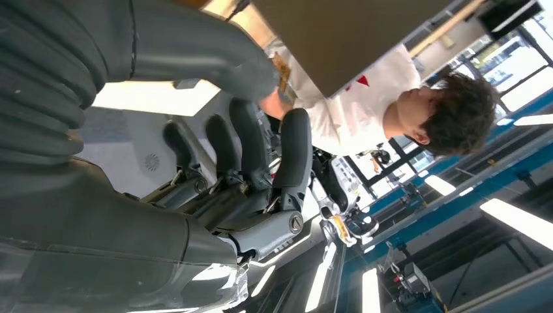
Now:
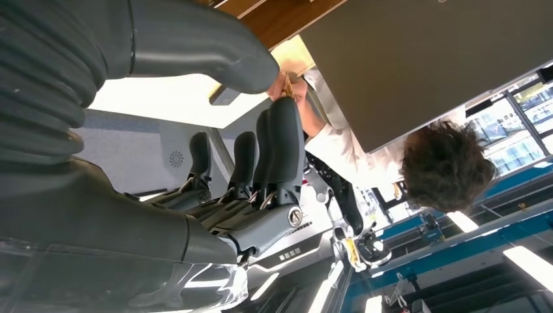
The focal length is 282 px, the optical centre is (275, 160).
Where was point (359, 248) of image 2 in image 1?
[347, 224]
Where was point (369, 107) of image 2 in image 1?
[325, 56]
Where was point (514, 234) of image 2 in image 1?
[488, 189]
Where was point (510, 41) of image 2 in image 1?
out of view
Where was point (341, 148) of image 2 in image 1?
[316, 120]
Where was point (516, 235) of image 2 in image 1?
[489, 190]
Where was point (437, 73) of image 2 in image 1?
[382, 13]
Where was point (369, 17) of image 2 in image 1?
out of view
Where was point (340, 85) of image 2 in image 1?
[295, 40]
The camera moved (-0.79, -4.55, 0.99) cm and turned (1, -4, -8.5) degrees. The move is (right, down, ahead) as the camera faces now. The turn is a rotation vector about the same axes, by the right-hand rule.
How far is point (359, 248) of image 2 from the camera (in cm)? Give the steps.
Match in image 1: (347, 224)
Lens distortion: small
With the camera's turn undone = (347, 224) rotated by (-1, 4, 8.5) degrees = (358, 242)
Parallax in y = 242 - 248 = -6 px, too small to triangulate
Depth by eye ≈ 213.7 cm
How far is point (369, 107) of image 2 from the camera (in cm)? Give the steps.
Match in image 1: (325, 56)
Lens distortion: small
With the camera's turn undone = (325, 56) rotated by (-1, 4, 8.5) degrees = (360, 70)
Parallax in y = 70 - 107 = -37 px
Pixels from centre = 70 - 160 = -90 px
Depth = (focal length · move down - pixels from centre · move ahead) / parallax = (282 · (-4.55) - (-90) · 0.99) / (-37) = (-1283.1 - (-89.1)) / (-37) = -1194 / (-37) = 32.3 cm
